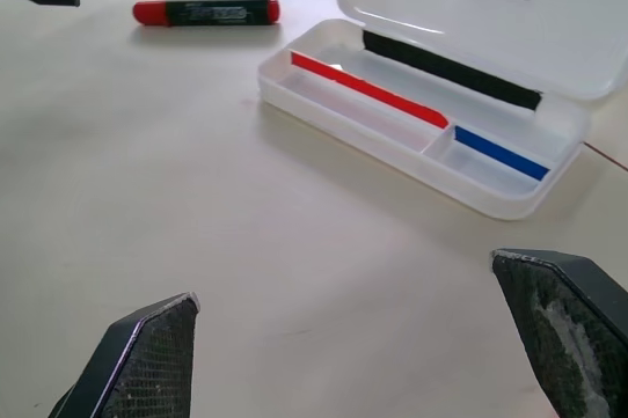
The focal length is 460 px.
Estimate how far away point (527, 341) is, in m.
0.091
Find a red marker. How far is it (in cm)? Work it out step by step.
Position in the image: (214, 15)
Edges: (133, 13), (279, 11)
Size in the image = sqrt((279 - 133)^2 + (13 - 11)^2) = 146 px
True size ≈ 11.6 cm
Depth = focal length * true size / size in the image = 460 * 11.6 / 146 = 36.5 cm
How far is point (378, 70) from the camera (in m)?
0.310
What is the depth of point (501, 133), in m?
0.272
